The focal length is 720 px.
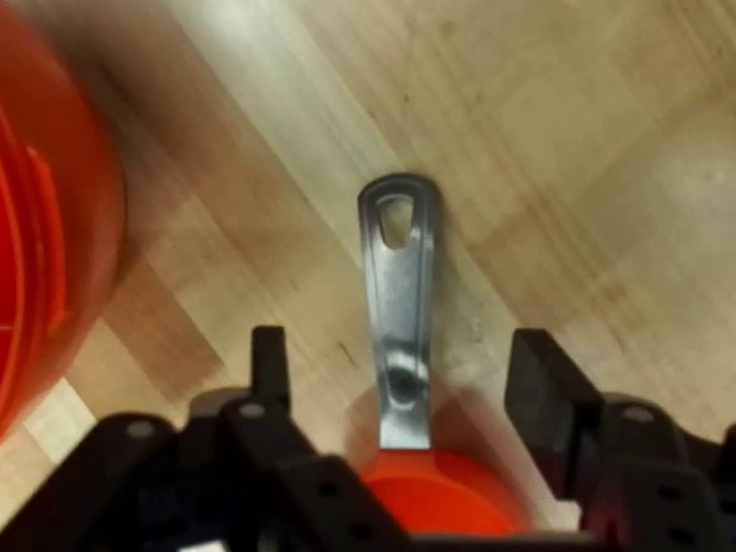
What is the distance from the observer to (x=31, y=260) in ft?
0.437

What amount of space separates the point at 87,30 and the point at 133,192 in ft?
0.157

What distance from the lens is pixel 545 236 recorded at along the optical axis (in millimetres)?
195

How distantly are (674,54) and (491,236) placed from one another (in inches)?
2.29

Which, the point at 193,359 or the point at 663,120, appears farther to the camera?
the point at 193,359

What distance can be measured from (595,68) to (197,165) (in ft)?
0.352

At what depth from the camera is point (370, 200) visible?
195 mm

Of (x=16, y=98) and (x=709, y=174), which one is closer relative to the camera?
(x=16, y=98)

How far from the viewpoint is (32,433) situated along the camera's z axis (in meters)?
0.240

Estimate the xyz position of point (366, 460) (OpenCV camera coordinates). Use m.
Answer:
(-0.001, 0.056, 0.219)

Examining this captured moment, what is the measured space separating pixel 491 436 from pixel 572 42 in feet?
0.347

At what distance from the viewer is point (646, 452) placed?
0.120 m

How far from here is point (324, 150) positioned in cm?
20.0

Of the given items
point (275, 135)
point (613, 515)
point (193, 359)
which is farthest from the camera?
point (193, 359)

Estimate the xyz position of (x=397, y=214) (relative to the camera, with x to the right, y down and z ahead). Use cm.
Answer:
(0.7, -1.6, 19.8)

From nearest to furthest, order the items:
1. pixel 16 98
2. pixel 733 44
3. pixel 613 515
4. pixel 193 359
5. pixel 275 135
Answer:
pixel 613 515 < pixel 16 98 < pixel 733 44 < pixel 275 135 < pixel 193 359

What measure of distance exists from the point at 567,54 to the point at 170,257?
4.78 inches

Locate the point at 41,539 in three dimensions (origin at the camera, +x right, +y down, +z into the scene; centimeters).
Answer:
(-4.1, 3.3, 8.6)

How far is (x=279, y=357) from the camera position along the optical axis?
146 millimetres

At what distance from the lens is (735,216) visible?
187 mm

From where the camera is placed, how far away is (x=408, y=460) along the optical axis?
0.183 metres

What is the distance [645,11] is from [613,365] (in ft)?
0.286

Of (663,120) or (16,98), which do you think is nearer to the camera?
(16,98)
